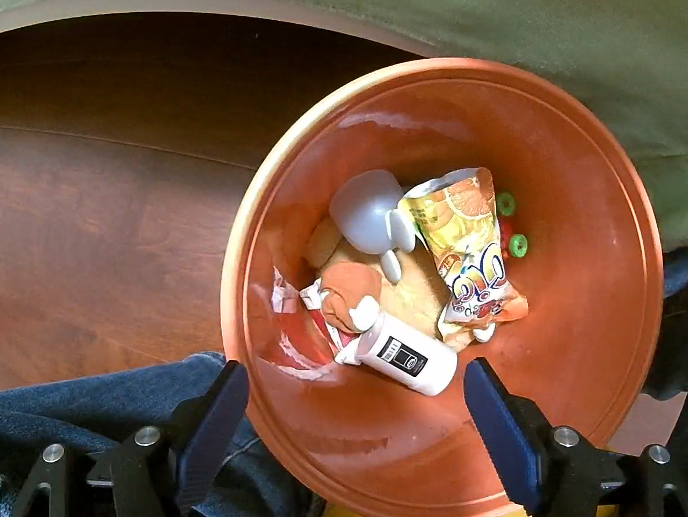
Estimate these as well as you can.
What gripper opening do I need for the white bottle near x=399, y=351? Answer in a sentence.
Side to side, the width of the white bottle near x=399, y=351 is about 4.2 centimetres.
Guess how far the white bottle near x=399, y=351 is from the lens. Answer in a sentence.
The camera is separated from the white bottle near x=399, y=351 by 26.5 centimetres.
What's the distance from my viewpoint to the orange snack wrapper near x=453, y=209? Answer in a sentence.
The estimated depth of the orange snack wrapper near x=453, y=209 from the camera is 22.8 centimetres.
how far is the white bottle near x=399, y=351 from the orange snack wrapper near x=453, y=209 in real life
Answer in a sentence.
The segment joining the orange snack wrapper near x=453, y=209 and the white bottle near x=399, y=351 has a length of 11.2 centimetres.
